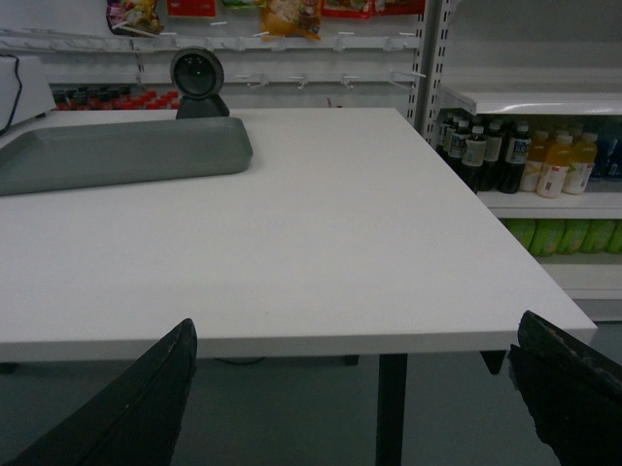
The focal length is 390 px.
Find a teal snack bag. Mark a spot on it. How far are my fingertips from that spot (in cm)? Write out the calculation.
Where the fingertips would meet: at (351, 327), depth ≈ 10.1 cm
Teal snack bag: at (549, 228), depth ≈ 130.4 cm
Forward = object depth - fingertip depth = 130.4 - 10.1 = 120.3 cm
Right of the fingertips ≈ 77.7 cm
Down from the fingertips ≈ -6.2 cm
Straight-line distance = sqrt(forward^2 + right^2 + down^2) = sqrt(120.3^2 + 77.7^2 + (-6.2)^2) = 143.3 cm
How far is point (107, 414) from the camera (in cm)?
6.7
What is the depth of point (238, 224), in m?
0.408
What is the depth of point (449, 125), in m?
1.281
